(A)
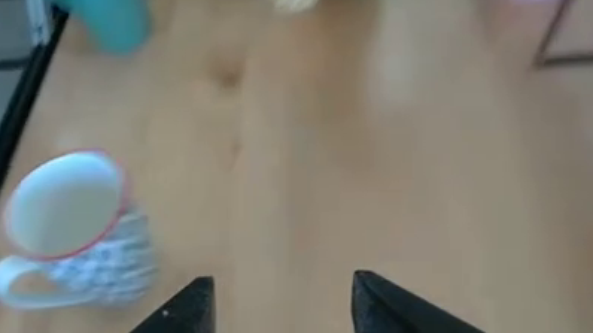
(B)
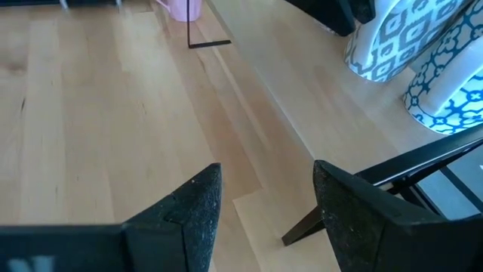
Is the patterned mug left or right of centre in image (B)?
right
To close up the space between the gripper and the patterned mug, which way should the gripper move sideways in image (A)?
left
